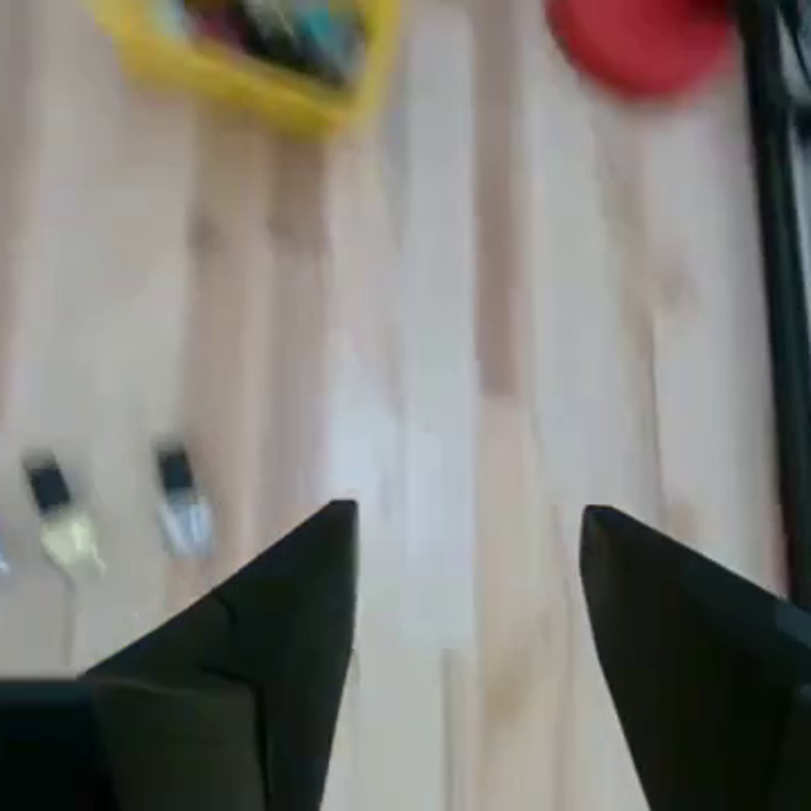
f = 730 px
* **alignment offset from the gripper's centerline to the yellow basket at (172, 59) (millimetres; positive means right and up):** [-136, 95]
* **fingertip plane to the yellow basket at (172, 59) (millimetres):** 339
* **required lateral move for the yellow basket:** left
